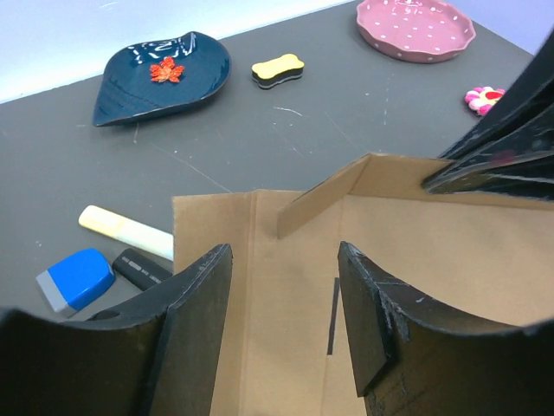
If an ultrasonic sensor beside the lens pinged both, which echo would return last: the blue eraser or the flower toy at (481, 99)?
The flower toy.
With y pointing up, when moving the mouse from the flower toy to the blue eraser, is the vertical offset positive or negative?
Negative.
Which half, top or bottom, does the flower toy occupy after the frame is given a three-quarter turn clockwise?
Top.
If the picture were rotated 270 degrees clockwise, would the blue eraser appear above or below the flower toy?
Below.
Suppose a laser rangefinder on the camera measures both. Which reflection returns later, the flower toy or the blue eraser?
The flower toy.
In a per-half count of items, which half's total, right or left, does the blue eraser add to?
Left.
